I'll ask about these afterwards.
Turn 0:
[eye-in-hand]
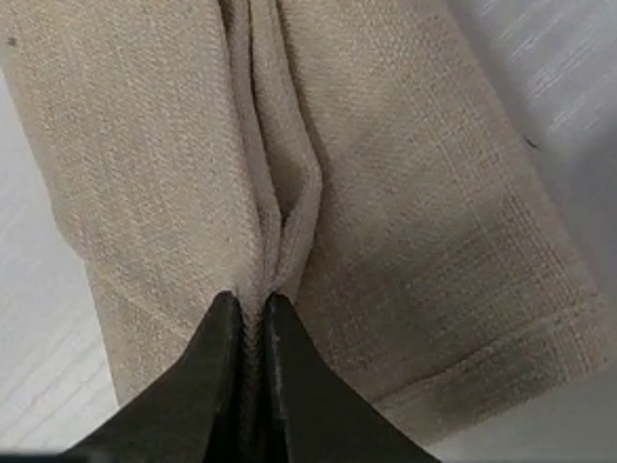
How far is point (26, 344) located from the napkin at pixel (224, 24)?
I'd say 0.110 metres.

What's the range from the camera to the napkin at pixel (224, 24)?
Depth: 0.160 metres.

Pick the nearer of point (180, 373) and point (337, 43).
I'd say point (180, 373).

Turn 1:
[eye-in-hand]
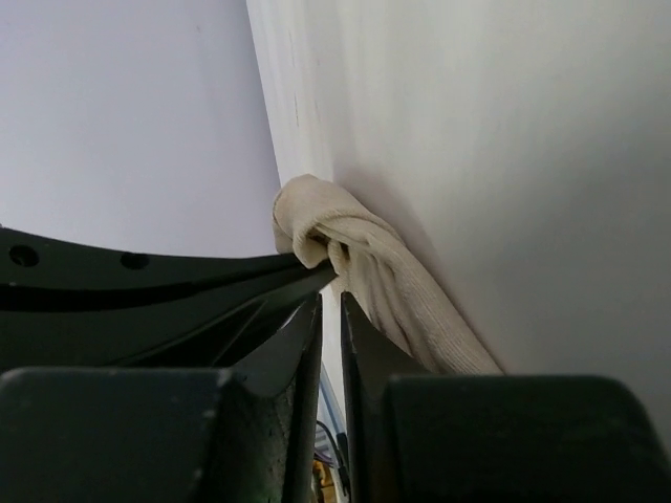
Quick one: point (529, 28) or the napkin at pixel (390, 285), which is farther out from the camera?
the napkin at pixel (390, 285)

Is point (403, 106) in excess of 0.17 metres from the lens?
No

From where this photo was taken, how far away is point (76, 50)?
It's 0.414 metres away.

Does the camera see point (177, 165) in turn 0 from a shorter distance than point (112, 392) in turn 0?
Yes

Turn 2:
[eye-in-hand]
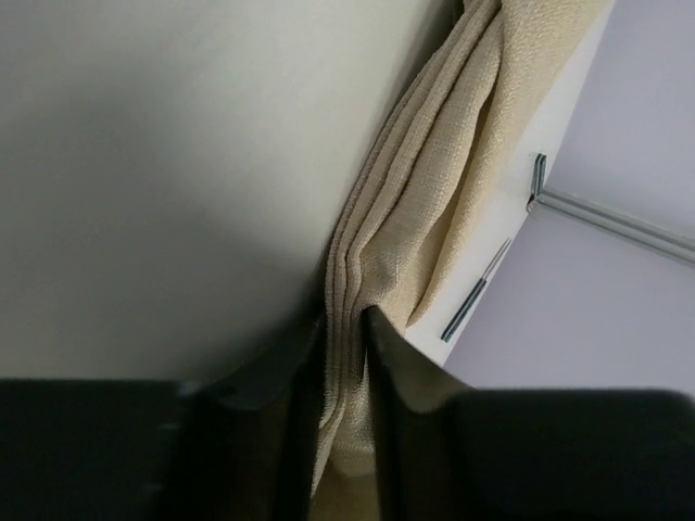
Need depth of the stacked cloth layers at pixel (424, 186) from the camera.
It's about 0.119 metres away.

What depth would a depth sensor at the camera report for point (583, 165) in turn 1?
Roughly 0.057 metres.

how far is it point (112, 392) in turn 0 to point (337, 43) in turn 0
My estimate is 0.107 metres.

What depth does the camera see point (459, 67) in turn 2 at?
Roughly 0.114 metres.

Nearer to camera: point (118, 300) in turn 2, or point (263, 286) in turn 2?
Going with point (118, 300) in turn 2.

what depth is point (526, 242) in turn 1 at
It's 0.073 metres away.

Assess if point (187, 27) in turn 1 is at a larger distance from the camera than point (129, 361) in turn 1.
Yes

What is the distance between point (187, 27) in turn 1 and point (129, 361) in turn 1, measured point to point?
approx 0.419 metres

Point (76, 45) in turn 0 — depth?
I'd estimate 0.179 metres.

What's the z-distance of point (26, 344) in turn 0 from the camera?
Around 0.220 metres.

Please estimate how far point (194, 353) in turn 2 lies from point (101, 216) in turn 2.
Around 0.044 metres.

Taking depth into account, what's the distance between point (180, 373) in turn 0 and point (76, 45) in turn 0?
They're about 0.102 metres apart.

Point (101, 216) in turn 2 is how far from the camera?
It's 0.062 metres away.

